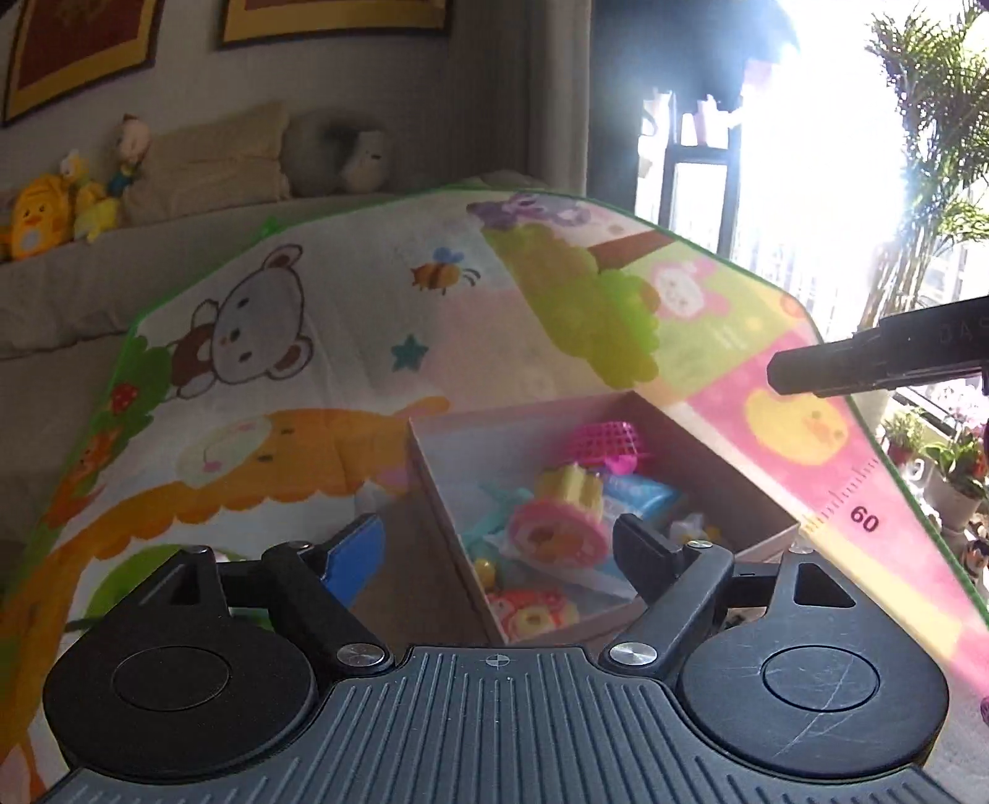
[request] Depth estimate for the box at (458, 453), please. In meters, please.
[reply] Maybe 0.355 meters.
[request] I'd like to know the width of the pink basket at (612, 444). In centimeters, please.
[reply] Roughly 6.4 centimeters.
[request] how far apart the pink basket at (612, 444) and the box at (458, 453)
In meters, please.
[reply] Straight line: 0.119 meters.
